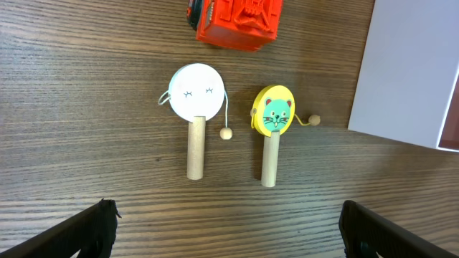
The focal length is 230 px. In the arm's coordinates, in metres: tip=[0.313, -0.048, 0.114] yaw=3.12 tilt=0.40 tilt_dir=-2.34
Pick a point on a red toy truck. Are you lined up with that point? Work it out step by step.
Red toy truck: at (234, 24)
Where the gripper would land: (192, 145)
Gap right in the image ~ 0.023 m
Gap up in the image ~ 0.091 m
Image right, in the arm's axes = (cos(yaw), sin(yaw)) = (cos(3.12), sin(3.12)) = (-1.000, 0.022)
Image up, in the arm's axes = (-sin(yaw), cos(yaw)) = (-0.022, -1.000)
Move = gap right * image right + gap up * image up = 0.023 * (-1.000, 0.022) + 0.091 * (-0.022, -1.000) = (-0.025, -0.090) m
New position = tip + move = (0.313, -0.048) + (-0.025, -0.090) = (0.288, -0.138) m
Length of the move = sqrt((-0.025)**2 + (-0.090)**2) = 0.093 m
Lined up (within 0.02 m)? 0.093 >= 0.02, so no
